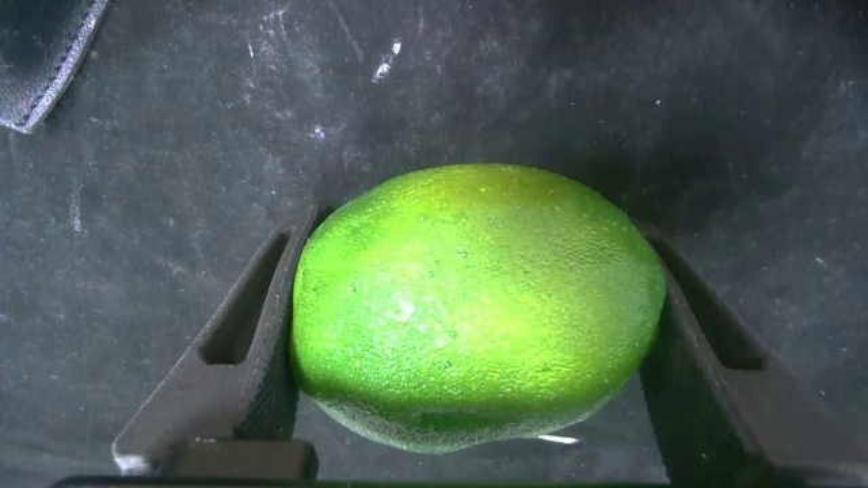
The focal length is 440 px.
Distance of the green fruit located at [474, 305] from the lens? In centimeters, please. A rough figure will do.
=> 7 cm.
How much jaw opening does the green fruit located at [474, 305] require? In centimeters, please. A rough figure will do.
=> 7 cm.
